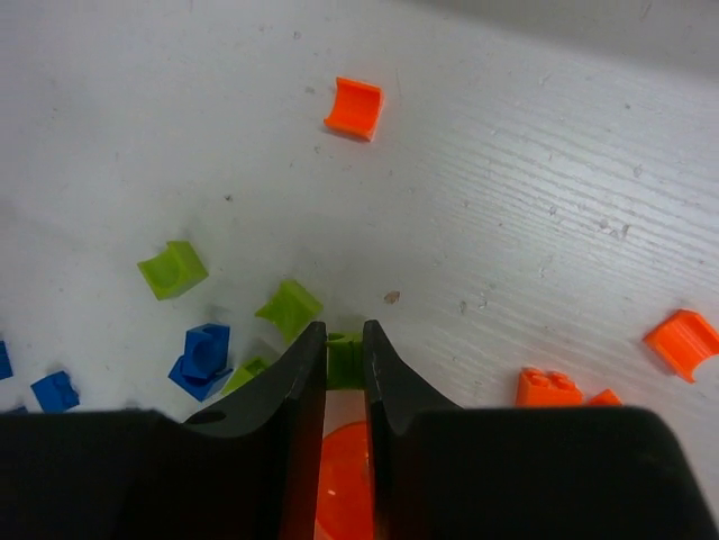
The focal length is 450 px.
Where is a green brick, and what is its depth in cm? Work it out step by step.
Location: (175, 270)
Opposite edges: (148, 284), (196, 255)
Size in the image = √((196 − 148)² + (284 − 255)²) = 56 px
Real size ≈ 2.0 cm
Distance = focal length × real size / size in the image = 450 × 2.0 / 56 = 16.1 cm
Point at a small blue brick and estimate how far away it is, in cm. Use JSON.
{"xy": [56, 394], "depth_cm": 17.5}
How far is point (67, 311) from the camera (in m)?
0.179
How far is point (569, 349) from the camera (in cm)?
14.8
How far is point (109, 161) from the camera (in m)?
0.172
